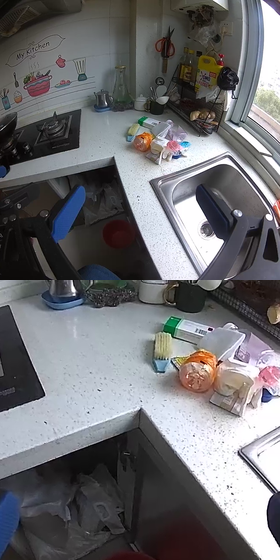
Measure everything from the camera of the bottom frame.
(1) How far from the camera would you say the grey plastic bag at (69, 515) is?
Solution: I'd say 29 inches.
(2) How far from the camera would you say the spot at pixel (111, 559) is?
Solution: I'd say 35 inches.
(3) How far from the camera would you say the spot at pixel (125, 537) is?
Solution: I'd say 40 inches.
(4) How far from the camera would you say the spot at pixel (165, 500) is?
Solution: I'd say 22 inches.
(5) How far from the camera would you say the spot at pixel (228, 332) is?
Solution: I'd say 22 inches.
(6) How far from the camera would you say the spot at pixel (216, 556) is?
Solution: I'd say 18 inches.
